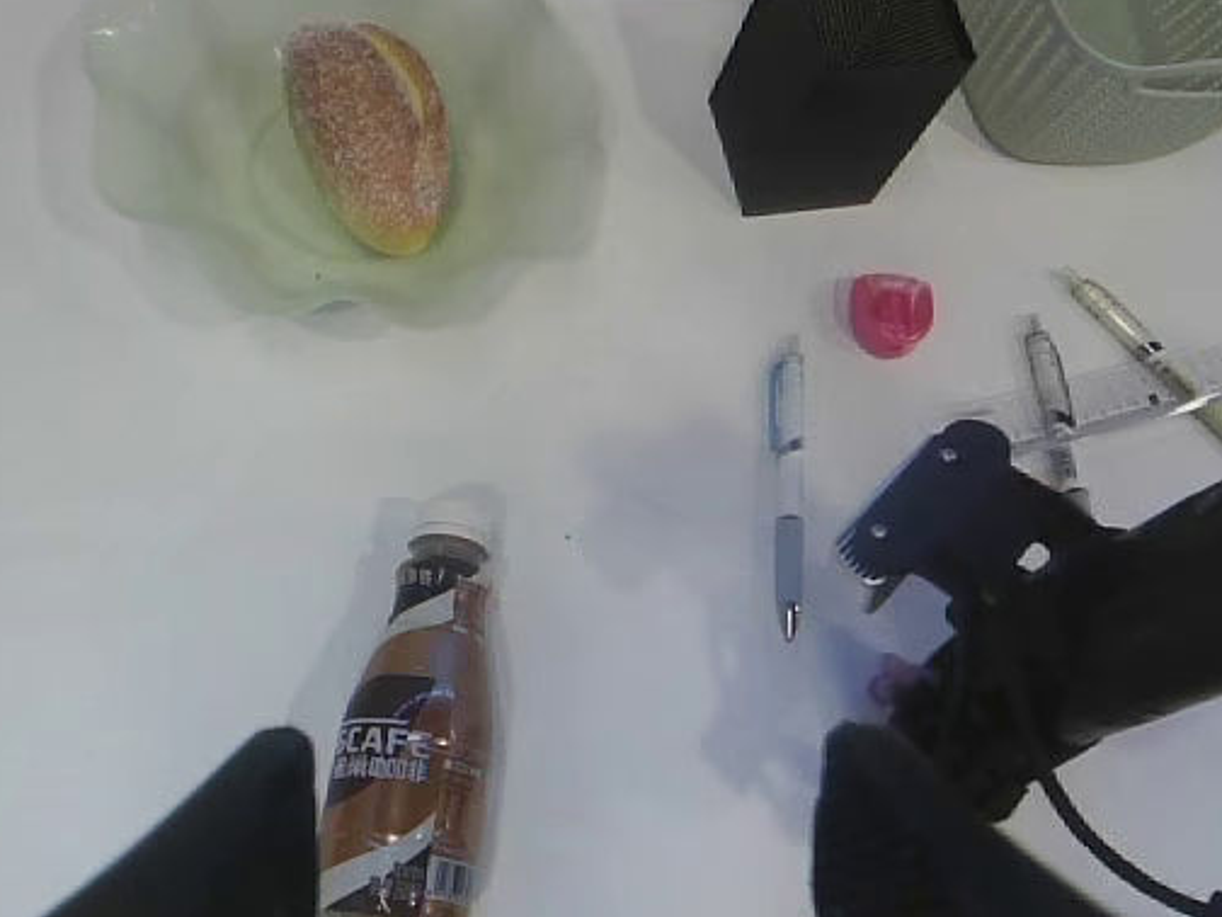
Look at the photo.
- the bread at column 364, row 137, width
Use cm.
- It's about 6.5 cm across.
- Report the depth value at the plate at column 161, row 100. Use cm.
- About 52.6 cm from the camera.
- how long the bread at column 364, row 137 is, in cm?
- My estimate is 9.8 cm.
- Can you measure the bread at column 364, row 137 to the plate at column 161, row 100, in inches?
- Estimated: 3.9 in.
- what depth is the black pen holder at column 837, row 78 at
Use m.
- I'd say 0.501 m.
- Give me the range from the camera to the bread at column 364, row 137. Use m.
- Somewhere near 0.501 m.
